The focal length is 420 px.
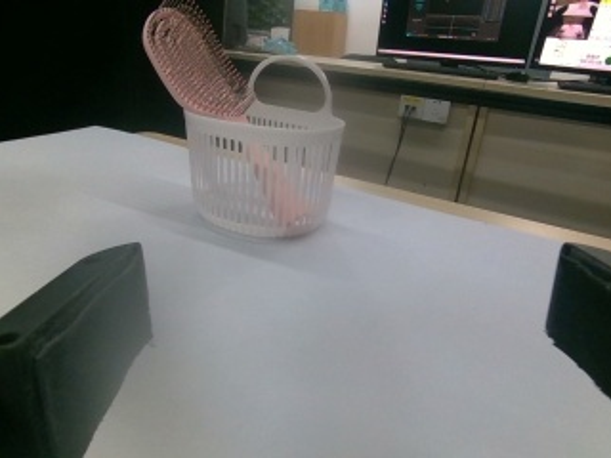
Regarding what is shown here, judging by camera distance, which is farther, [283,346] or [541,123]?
[541,123]

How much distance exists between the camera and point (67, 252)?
1.014ft

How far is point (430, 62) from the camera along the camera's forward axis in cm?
171.8

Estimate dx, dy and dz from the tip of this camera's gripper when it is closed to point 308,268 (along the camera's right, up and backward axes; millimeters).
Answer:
(-8, -23, -201)

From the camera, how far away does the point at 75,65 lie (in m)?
1.056

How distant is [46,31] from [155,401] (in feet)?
3.574

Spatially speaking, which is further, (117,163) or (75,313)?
(117,163)

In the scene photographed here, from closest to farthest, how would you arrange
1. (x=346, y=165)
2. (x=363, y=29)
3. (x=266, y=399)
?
(x=266, y=399), (x=346, y=165), (x=363, y=29)

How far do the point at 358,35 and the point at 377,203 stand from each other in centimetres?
261.4

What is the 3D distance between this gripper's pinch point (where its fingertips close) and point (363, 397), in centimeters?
12.1

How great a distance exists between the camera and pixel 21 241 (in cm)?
32.0

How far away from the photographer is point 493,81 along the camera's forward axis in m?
1.344

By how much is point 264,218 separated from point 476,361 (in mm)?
186

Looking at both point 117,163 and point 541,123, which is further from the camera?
point 541,123

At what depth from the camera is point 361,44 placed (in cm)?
272.3

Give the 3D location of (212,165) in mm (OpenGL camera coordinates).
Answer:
(-74, 51, -334)

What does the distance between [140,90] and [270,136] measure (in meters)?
1.156

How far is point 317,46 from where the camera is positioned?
8.626 ft

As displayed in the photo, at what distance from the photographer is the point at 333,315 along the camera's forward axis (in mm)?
262

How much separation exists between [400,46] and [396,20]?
10.5cm

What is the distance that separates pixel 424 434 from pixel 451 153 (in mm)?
1397

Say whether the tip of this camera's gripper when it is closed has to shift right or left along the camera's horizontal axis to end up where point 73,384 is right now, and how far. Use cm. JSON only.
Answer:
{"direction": "left", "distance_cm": 4.5}

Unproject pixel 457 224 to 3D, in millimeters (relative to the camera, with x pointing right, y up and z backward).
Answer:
(149, 5, -404)

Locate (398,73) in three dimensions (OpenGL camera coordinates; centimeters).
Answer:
(30.7, 51.5, -136.6)

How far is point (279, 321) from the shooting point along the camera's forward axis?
0.253 meters

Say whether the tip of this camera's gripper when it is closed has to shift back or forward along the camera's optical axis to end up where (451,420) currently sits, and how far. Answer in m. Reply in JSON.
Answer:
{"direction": "forward", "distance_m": 0.082}

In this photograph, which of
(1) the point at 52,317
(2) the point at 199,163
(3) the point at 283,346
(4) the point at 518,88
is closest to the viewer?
(1) the point at 52,317
